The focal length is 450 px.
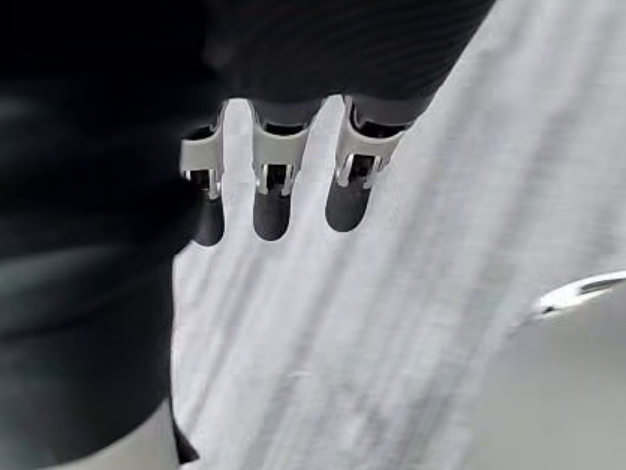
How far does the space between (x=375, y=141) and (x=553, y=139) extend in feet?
1.75

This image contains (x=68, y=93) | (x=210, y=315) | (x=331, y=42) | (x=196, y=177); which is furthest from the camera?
(x=210, y=315)

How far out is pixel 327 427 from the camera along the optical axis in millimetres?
619

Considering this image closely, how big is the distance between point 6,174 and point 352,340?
2.013 feet

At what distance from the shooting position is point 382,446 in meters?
0.59

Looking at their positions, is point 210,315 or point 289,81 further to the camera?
point 210,315

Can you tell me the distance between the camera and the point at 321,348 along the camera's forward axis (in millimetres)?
646

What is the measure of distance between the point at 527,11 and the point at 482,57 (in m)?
0.07

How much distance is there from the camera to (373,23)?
0.247 feet

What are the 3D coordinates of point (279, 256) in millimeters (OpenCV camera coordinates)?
(-52, 34, 699)

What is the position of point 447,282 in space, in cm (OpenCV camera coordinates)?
(16.8, 6.2, 60.7)

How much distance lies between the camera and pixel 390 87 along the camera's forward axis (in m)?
0.10

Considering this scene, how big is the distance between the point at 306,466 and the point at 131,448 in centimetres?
62.9

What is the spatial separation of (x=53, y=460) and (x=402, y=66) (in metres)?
0.09

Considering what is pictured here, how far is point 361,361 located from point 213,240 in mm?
476

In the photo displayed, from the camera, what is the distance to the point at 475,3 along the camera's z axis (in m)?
0.08

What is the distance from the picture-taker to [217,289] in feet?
2.39

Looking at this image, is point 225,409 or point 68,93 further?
point 225,409

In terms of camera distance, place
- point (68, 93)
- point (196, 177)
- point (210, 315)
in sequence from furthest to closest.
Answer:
point (210, 315) → point (196, 177) → point (68, 93)

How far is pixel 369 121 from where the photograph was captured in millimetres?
128

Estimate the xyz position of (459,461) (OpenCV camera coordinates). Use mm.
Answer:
(174, 274, 557)

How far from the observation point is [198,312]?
0.73m

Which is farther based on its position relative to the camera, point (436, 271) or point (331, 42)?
point (436, 271)
